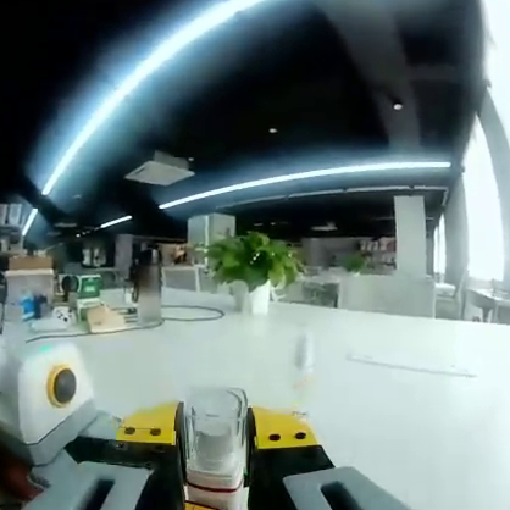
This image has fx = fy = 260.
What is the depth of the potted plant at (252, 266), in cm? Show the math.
True size ≈ 23.4 cm
Edges: (232, 283), (282, 243)
Apparent size = √((282 - 232)² + (283 - 243)²) = 64 px
Depth = focal length × true size / apparent size = 260 × 23.4 / 64 = 95.1 cm
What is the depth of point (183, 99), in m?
2.269
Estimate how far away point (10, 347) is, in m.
0.431
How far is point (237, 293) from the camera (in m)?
1.018
